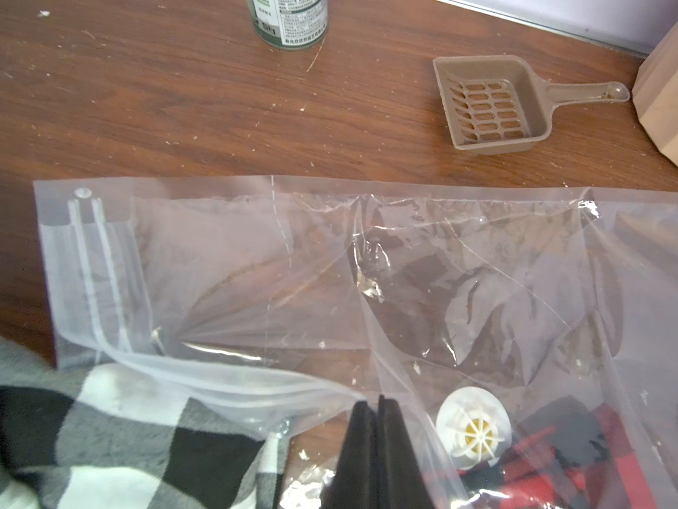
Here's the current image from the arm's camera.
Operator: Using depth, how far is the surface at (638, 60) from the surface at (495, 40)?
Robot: It's about 18.3 centimetres.
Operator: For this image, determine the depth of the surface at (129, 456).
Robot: 18.3 centimetres.
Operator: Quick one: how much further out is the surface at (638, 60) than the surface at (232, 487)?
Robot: Just about 12.8 centimetres.
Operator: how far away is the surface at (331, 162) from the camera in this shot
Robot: The surface at (331, 162) sits about 26.1 centimetres away.
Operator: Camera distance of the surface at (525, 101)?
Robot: 26.4 centimetres or so.
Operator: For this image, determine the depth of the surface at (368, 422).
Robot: Its depth is about 8.0 centimetres.
